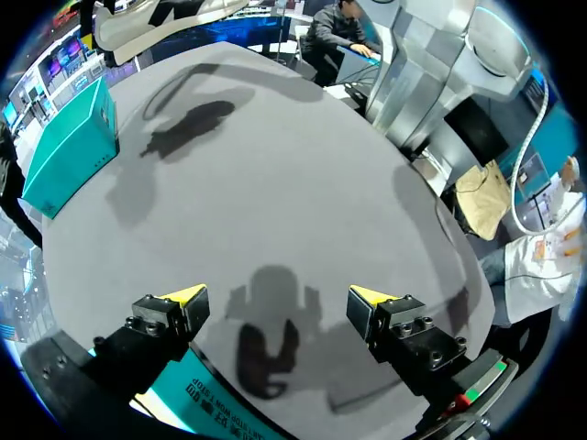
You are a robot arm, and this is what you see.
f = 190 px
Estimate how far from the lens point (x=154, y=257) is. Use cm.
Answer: 25.7 cm.
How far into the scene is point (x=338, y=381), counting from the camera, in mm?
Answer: 219 mm.
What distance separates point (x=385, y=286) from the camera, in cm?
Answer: 29.2 cm.
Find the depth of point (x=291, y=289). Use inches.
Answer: 10.7 in.
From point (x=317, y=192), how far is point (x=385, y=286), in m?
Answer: 0.207 m.
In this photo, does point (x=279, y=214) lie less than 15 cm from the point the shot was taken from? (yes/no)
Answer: No.
